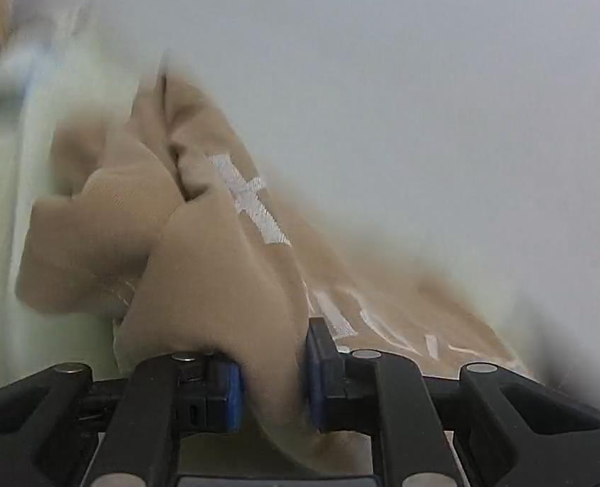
nearest to cam (the point at 85,8|the point at 171,39):
the point at 171,39
nearest to cam (the point at 540,246|the point at 202,357):
the point at 202,357
nearest to cam (the point at 168,286|the point at 312,52):
the point at 168,286
straight-line distance the point at 85,8 to the point at 351,128:
48 centimeters
the point at 351,128 depth:
44 centimeters
true distance the point at 171,39 to the point at 202,357:
54 centimeters
measured distance the point at 312,52 to the point at 168,286:
39 centimeters
